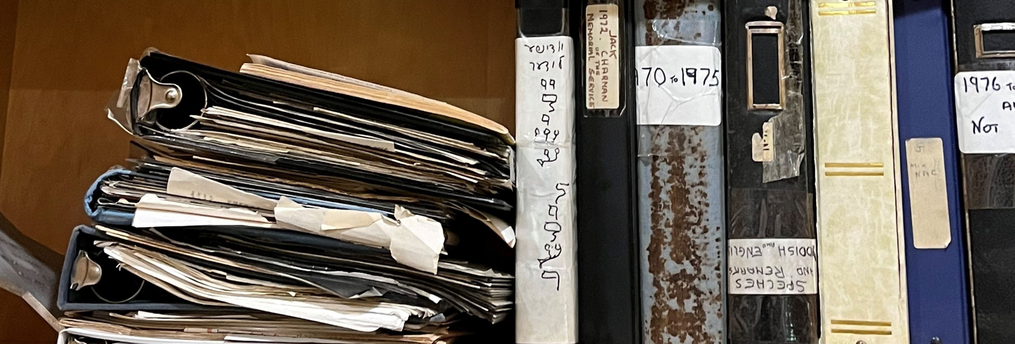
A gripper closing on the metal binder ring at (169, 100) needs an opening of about 53 millimetres.
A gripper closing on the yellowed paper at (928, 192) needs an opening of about 27 millimetres.
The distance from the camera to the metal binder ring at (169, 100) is 693 millimetres.
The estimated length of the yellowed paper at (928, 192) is 77 millimetres.
